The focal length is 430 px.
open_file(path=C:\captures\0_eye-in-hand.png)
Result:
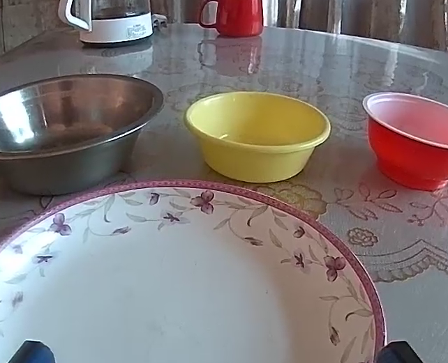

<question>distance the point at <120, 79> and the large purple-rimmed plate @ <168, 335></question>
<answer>10.0 inches</answer>
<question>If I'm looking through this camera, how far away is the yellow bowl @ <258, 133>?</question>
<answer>14.9 inches</answer>
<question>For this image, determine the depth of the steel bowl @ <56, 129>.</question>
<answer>14.3 inches</answer>
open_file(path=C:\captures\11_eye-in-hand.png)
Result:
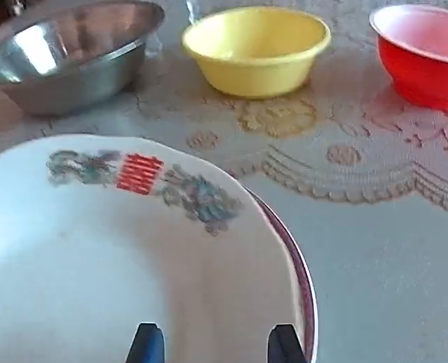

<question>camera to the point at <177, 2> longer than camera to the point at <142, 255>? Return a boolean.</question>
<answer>True</answer>
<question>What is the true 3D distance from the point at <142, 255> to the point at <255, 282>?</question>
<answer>2.5 inches</answer>
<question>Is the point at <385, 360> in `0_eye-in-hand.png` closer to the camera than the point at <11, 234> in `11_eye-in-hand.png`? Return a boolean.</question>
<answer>True</answer>
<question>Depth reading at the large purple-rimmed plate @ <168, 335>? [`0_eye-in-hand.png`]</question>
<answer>7.7 inches</answer>
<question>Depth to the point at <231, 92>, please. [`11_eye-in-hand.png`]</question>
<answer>12.6 inches</answer>
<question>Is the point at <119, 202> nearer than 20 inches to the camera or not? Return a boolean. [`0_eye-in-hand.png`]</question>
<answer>True</answer>
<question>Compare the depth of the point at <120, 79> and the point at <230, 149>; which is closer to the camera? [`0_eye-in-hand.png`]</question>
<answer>The point at <230, 149></answer>
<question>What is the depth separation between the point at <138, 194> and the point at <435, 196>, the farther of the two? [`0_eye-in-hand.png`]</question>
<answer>2.4 inches</answer>
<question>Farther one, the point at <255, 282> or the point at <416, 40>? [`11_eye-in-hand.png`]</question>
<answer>The point at <416, 40></answer>
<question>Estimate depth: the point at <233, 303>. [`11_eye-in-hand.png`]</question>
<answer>6.1 inches</answer>
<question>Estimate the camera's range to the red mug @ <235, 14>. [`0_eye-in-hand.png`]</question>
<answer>29.4 inches</answer>
